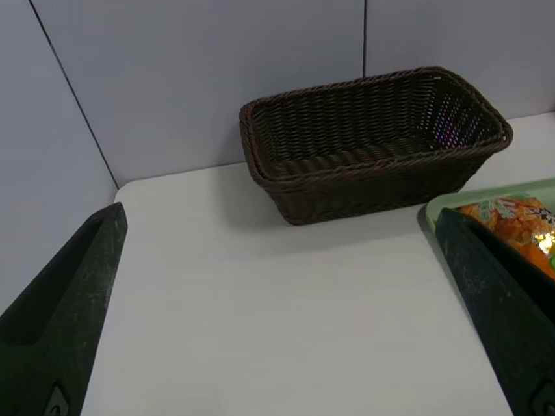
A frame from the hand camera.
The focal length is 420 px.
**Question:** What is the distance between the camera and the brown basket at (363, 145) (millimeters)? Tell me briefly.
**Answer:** Roughly 632 mm.

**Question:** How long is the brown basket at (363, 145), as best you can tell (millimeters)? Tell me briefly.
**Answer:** Looks like 293 mm.

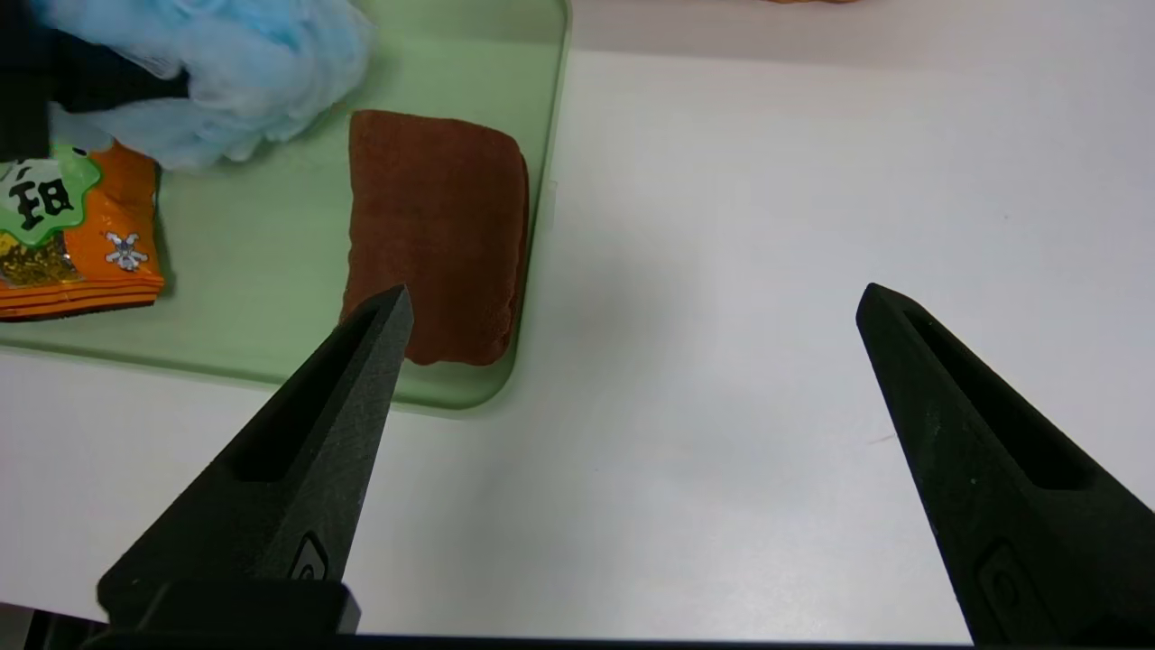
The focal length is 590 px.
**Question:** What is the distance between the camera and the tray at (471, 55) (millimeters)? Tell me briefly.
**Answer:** Roughly 358 mm.

